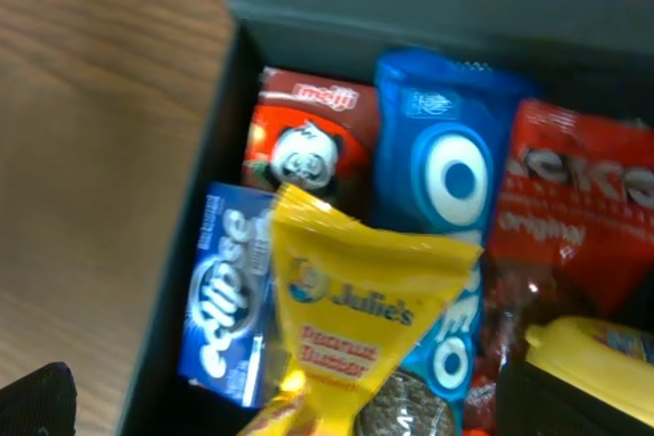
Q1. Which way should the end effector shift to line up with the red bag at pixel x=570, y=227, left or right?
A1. right

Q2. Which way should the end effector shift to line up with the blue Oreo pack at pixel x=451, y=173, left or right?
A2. right

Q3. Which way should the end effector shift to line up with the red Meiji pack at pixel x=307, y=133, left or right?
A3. right

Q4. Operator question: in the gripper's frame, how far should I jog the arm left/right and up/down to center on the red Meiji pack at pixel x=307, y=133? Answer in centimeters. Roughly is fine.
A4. right by 1 cm / up by 4 cm

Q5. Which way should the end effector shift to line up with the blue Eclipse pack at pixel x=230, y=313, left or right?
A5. left

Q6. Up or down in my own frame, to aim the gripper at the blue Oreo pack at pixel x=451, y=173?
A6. up

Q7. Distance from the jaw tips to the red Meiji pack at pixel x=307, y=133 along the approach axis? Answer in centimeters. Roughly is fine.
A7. ~10 cm

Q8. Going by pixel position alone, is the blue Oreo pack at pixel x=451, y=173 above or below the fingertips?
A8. above

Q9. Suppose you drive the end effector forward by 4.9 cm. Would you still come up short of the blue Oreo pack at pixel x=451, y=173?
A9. yes

